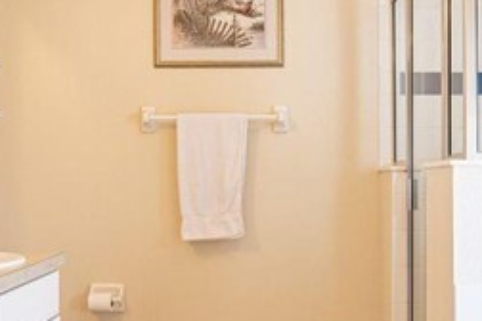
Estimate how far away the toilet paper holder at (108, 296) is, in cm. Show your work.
Edges: (86, 298), (125, 298)
True span: about 16.6 cm
Span in pixels = 125 - 86 = 39 px
Focal length: about 650 px
Depth = focal length * true span / span in pixels = 650 * 16.6 / 39 = 276.7 cm
